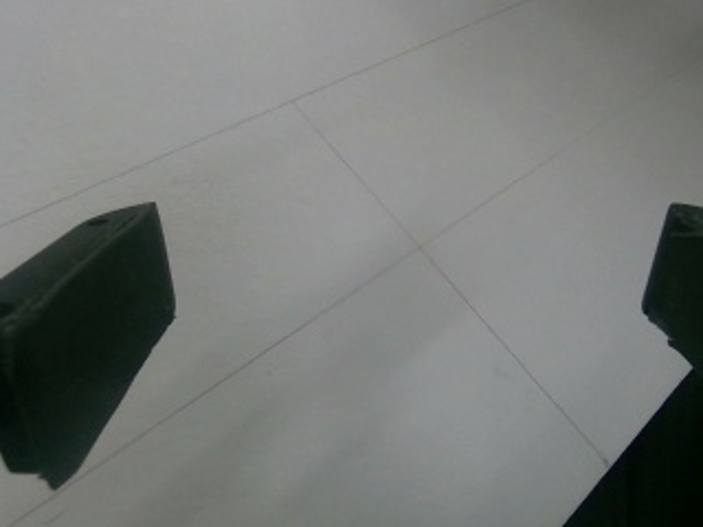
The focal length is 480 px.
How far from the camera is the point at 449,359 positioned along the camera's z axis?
0.584 ft

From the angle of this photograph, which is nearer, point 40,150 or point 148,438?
point 148,438

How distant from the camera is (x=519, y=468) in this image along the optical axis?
16.3cm

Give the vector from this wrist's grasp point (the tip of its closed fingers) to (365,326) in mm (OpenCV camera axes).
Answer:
(-5, 28, 72)

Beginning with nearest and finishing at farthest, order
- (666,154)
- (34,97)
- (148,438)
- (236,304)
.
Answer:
1. (148,438)
2. (236,304)
3. (34,97)
4. (666,154)

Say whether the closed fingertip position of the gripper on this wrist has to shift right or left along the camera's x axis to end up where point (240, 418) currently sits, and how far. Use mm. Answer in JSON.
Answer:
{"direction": "left", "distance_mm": 47}

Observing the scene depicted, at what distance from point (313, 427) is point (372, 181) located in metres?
0.106

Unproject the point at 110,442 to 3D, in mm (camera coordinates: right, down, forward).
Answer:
(-74, 55, 151)

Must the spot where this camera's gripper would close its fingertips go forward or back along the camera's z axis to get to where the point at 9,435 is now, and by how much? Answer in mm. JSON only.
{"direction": "back", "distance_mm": 48}

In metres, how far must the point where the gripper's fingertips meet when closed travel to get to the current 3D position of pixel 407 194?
0.106

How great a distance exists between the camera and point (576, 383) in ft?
0.591

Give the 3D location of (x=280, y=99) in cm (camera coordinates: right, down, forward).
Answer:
(-3.3, -7.6, 22.3)

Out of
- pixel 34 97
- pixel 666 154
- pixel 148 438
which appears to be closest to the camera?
pixel 148 438

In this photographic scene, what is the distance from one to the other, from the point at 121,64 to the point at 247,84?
55 mm

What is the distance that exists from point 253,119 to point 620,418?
7.71 inches

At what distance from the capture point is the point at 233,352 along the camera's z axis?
0.168 meters

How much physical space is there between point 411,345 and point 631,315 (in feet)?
0.327

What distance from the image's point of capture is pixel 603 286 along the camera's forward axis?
20.2cm

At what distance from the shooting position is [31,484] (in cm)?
14.3

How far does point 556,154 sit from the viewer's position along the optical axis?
232 millimetres

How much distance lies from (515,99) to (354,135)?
9.2cm

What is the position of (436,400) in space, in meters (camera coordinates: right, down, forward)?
(0.031, 0.049, 0.170)

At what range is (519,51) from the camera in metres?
0.263

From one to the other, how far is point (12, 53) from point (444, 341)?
0.221 m

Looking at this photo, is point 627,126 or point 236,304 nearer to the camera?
point 236,304

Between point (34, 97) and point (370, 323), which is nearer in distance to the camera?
point (370, 323)

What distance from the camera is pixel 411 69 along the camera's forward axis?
244 millimetres
